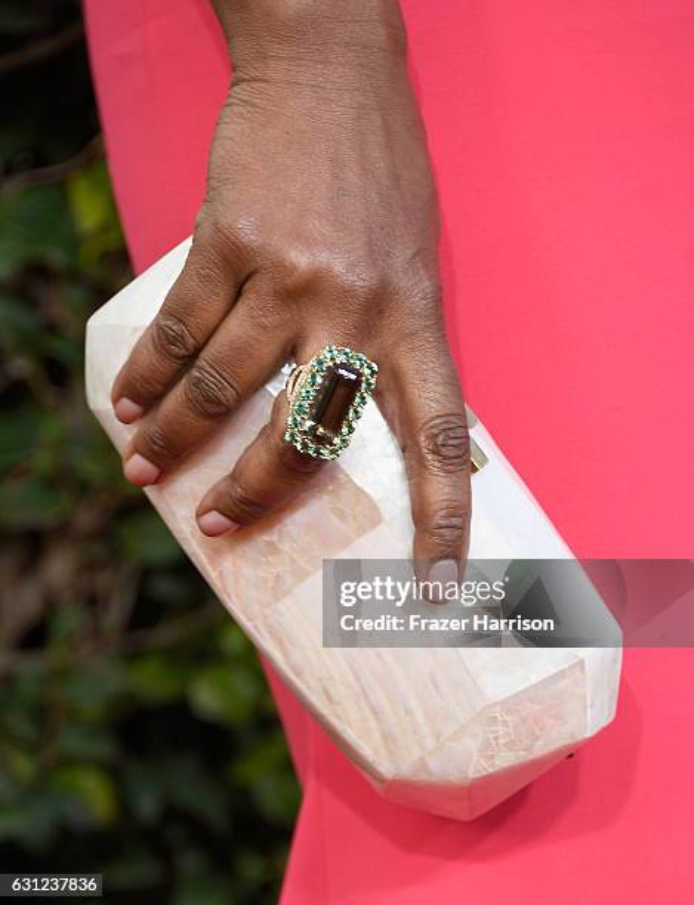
Measure longest side of the faceted gemstone located at (335, 400). Give it in cm.
2.2 cm
Would a ruler show the ring located at (327, 400) as wider than 6 cm? True or false?
false
Would you mind estimating how wide the faceted gemstone located at (335, 400) is (cm)?
1.0 cm
What's your best estimate of how long the ring located at (327, 400) is (cm)?
3.3 cm
How long does the clutch purse located at (366, 516) measure from end to end (cm)?
19.0 cm
Estimate depth: the faceted gemstone located at (335, 400). Give it in cm.
56.9 cm
In three-dimensional space, how far apart are the ring located at (327, 400) and the faceted gemstone located at (335, 400) (cm)?
0.2 cm
What depth would a depth sensor at the camera report for the ring located at (327, 400) (cm)?
56.9 cm
